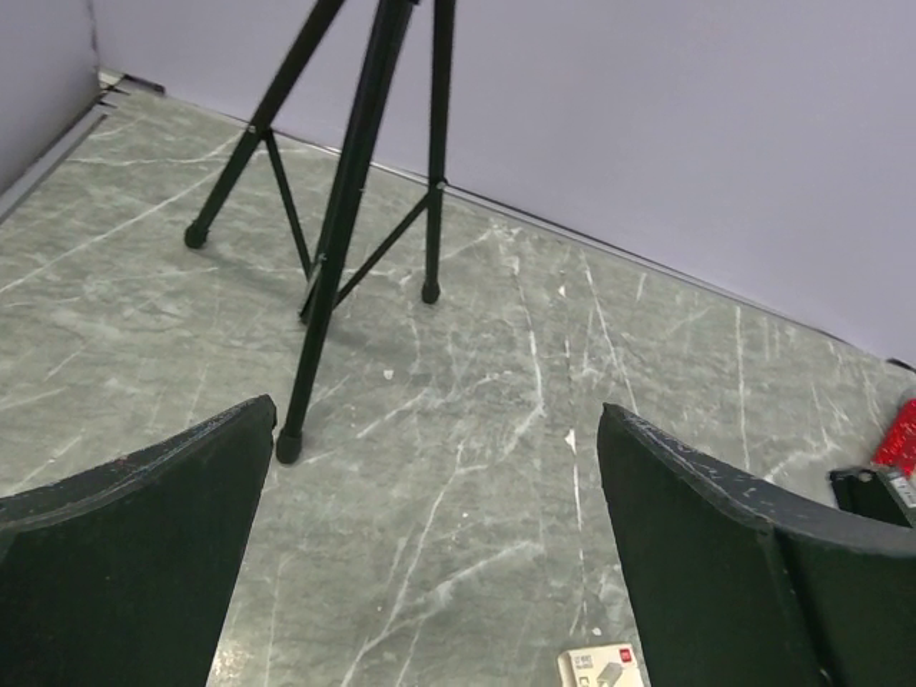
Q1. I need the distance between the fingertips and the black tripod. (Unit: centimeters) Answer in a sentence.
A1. The black tripod is located 20.4 centimetres from the end effector's fingertips.

